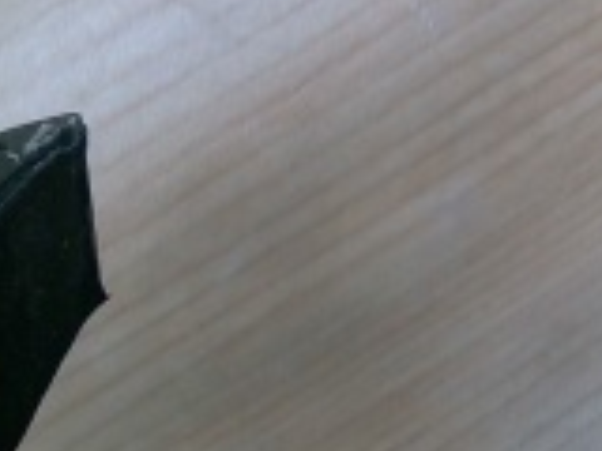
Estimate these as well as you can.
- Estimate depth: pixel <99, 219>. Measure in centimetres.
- about 13.6 centimetres
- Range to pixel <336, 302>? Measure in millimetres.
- about 134 millimetres
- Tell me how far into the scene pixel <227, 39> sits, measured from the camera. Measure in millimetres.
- about 129 millimetres
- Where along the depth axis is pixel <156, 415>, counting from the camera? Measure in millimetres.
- about 140 millimetres
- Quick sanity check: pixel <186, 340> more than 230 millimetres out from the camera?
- no
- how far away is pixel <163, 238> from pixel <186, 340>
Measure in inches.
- about 0.7 inches
